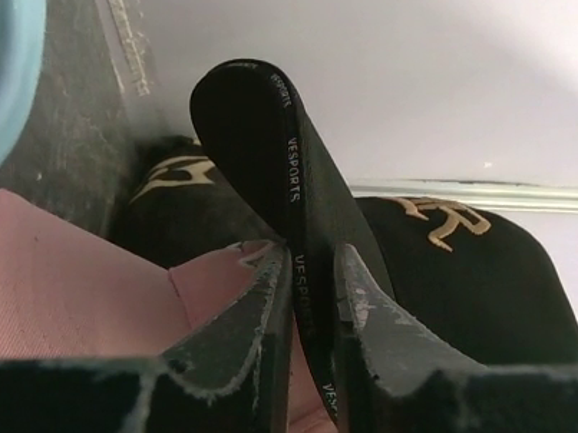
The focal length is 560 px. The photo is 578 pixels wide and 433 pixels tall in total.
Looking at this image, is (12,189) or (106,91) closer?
(12,189)

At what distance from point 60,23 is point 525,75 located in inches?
16.27

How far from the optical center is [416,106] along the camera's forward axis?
58.3 cm

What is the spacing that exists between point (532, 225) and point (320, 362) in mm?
747

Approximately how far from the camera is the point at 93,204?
1.434 ft

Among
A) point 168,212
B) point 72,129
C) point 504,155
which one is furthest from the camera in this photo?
point 504,155

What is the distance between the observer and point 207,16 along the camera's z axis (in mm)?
447

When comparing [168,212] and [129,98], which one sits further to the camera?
[129,98]

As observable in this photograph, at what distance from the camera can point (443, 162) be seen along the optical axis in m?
0.718

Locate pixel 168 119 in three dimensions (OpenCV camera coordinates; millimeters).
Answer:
(-131, -106, 616)

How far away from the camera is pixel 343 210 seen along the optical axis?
0.166m

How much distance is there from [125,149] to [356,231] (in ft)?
1.380

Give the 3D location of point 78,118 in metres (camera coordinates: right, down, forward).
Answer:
(-0.143, -0.067, 0.384)

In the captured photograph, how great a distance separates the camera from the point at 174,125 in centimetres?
62.7

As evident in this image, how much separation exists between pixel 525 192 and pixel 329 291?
72.7cm

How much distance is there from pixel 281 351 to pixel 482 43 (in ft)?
1.496

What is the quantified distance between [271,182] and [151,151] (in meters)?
0.514

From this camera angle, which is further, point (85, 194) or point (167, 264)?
point (167, 264)

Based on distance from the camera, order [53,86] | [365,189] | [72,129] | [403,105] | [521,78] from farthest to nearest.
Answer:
[365,189]
[403,105]
[521,78]
[72,129]
[53,86]

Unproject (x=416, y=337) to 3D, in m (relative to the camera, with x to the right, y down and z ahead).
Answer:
(0.019, 0.018, 0.085)

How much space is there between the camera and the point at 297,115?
0.150m

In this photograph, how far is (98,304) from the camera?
223 mm

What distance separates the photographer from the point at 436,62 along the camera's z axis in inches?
19.94
